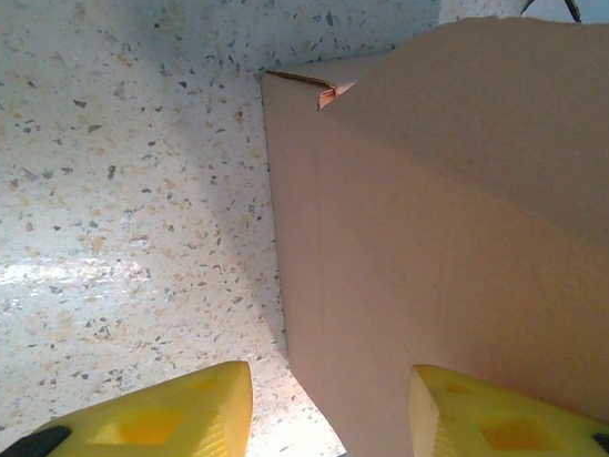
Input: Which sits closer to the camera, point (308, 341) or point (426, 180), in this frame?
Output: point (426, 180)
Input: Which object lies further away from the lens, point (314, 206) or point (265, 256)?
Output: point (265, 256)
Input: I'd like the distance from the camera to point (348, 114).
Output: 4.4 inches
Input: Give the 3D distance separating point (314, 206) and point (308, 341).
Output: 2.7 inches
